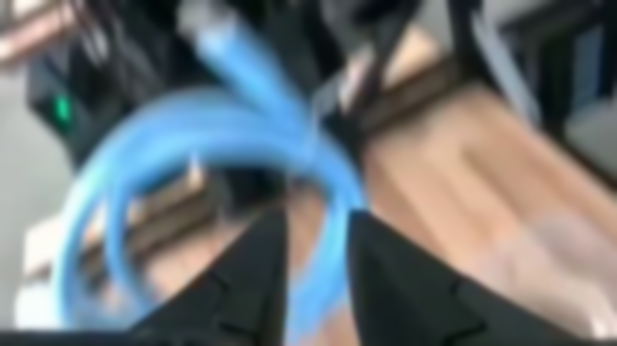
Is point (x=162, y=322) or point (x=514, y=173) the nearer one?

Point (x=162, y=322)

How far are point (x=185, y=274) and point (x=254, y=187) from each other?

~15.4 cm

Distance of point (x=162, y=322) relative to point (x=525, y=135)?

~67.7 cm

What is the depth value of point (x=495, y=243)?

~58.7 cm

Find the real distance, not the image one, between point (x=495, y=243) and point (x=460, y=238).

~3.9 cm

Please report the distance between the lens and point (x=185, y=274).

~69.7 cm

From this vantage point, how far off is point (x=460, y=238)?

~60.5 cm

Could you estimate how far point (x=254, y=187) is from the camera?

~71.6 cm

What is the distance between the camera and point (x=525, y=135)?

~66.7 cm

